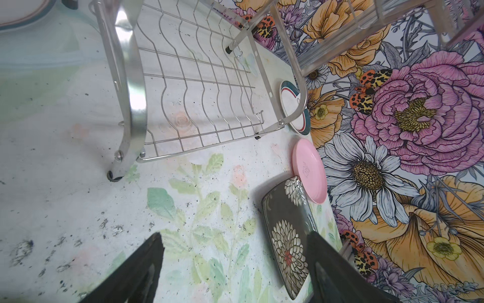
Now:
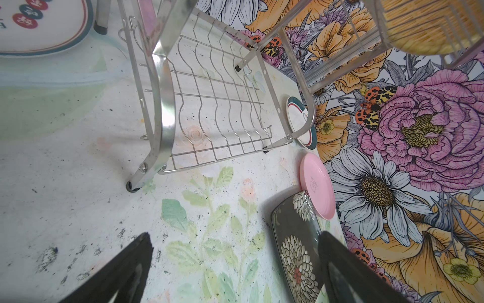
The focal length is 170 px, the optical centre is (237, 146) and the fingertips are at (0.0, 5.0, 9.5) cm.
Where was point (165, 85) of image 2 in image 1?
[133, 63]
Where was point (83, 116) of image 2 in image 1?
[55, 101]
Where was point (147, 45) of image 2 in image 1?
[108, 14]
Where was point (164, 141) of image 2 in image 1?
[135, 126]
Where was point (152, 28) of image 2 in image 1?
out of view
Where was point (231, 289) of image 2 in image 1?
[221, 274]
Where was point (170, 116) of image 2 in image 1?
[140, 98]
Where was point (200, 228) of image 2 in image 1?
[188, 216]
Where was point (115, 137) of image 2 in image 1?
[93, 124]
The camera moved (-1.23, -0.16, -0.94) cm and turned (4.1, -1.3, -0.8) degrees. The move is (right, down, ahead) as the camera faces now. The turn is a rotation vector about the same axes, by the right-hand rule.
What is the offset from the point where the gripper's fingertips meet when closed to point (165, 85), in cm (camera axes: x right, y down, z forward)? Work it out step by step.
Match in image 1: (133, 63)
Lens distortion: small
Corrected for the turn = (133, 63) rotated by (-4.1, 1.3, 0.8) degrees = (142, 77)
Disparity in x = 142 - 165 = -23 px
Pixels from centre = 142 - 237 = -95 px
Depth = (focal length · move right - pixels from centre · move ahead) / disparity = (170 · (-1.23) - (-95) · (-0.94)) / (-23) = (-209.1 - 89.3) / (-23) = -298.4 / (-23) = 13.0 cm
Right of the camera ≈ -5.5 cm
Down from the camera ≈ -4.4 cm
Offset = (right, down, depth) - fingertips = (-5.5, -4.4, 13.0) - (0.0, 5.0, 9.5) = (-5.5, -9.4, 3.5) cm
Is that point where the fingertips would close? no
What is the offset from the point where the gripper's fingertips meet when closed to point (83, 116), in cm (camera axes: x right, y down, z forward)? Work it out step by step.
Match in image 1: (55, 101)
Lens distortion: small
Corrected for the turn = (55, 101) rotated by (-4.1, 1.3, 0.8) degrees = (66, 112)
Disparity in x = 66 - 83 = -17 px
Pixels from centre = 66 - 237 = -171 px
Depth = (focal length · move right - pixels from centre · move ahead) / disparity = (170 · (-1.23) - (-171) · (-0.94)) / (-17) = (-209.1 - 160.74) / (-17) = -369.84 / (-17) = 21.8 cm
Right of the camera ≈ -19.7 cm
Down from the camera ≈ -3.6 cm
Offset = (right, down, depth) - fingertips = (-19.7, -3.6, 21.8) - (0.0, 5.0, 9.5) = (-19.7, -8.6, 12.3) cm
Is that point where the fingertips would close? no
